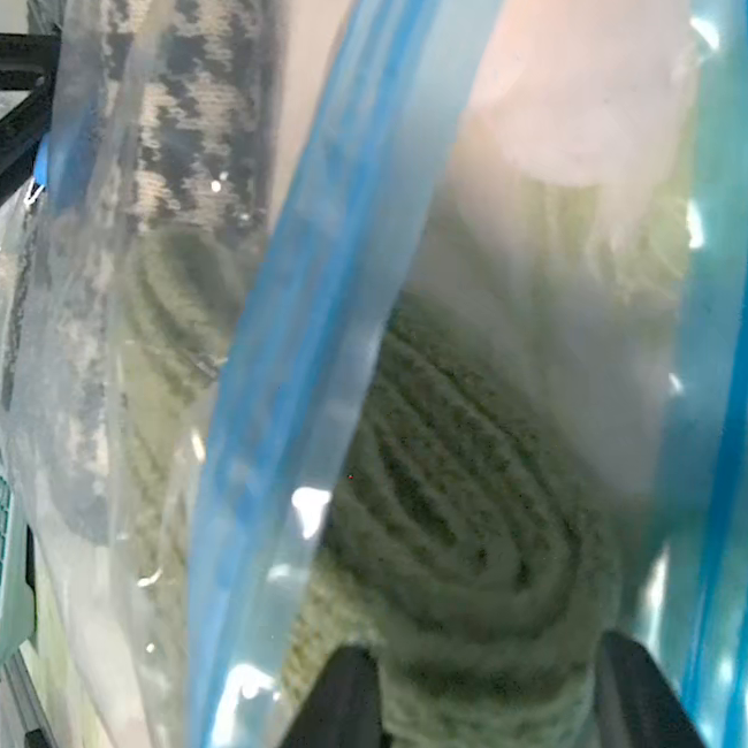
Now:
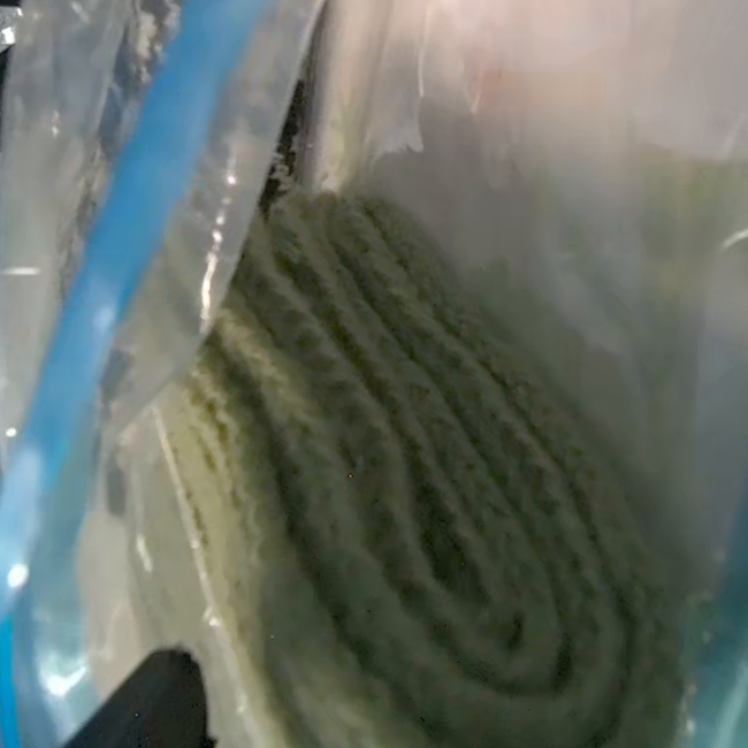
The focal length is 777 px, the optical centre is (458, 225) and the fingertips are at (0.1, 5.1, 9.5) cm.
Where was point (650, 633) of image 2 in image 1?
[591, 544]
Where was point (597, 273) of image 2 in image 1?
[495, 282]
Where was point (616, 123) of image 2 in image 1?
[500, 162]
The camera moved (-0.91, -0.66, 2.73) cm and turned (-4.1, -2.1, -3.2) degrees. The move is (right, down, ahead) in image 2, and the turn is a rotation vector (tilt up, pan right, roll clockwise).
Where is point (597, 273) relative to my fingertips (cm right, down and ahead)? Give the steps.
Same point in image 1: (495, 282)
Lens distortion: small
Without the rotation = (495, 282) rotated by (4.1, 2.1, 3.2) degrees = (522, 229)
Parallax in x = 522 - 597 = -75 px
Pixels from centre = 522 - 458 = 64 px
Depth = (focal length * move right - pixels from centre * move ahead) / parallax = (777 * (-0.91) - 64 * 2.73) / (-75) = (-707.07 - 174.72) / (-75) = -881.79 / (-75) = 11.8 cm
Right of the camera = (x - centre x) * depth / focal length = (597 - 458) * 11.8 / 777 = 2.1 cm
Down from the camera = (y - centre y) * depth / focal length = (273 - 225) * 11.8 / 777 = 0.7 cm
Offset = (right, down, depth) - fingertips = (2.1, 0.7, 11.8) - (0.1, 5.1, 9.5) = (2.0, -4.4, 2.3) cm
If I closed now, would that point be between the fingertips? no
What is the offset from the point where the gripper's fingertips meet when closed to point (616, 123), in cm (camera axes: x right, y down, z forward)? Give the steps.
Same point in image 1: (500, 162)
Lens distortion: small
Without the rotation = (500, 162) rotated by (4.1, 2.1, 3.2) degrees = (534, 109)
Parallax in x = 534 - 616 = -82 px
Pixels from centre = 534 - 458 = 76 px
Depth = (focal length * move right - pixels from centre * move ahead) / parallax = (777 * (-0.91) - 76 * 2.73) / (-82) = (-707.07 - 207.48) / (-82) = -914.55 / (-82) = 11.2 cm
Right of the camera = (x - centre x) * depth / focal length = (616 - 458) * 11.2 / 777 = 2.3 cm
Down from the camera = (y - centre y) * depth / focal length = (123 - 225) * 11.2 / 777 = -1.5 cm
Offset = (right, down, depth) - fingertips = (2.3, -1.5, 11.2) - (0.1, 5.1, 9.5) = (2.2, -6.6, 1.7) cm
If I closed now, would that point be between the fingertips? no
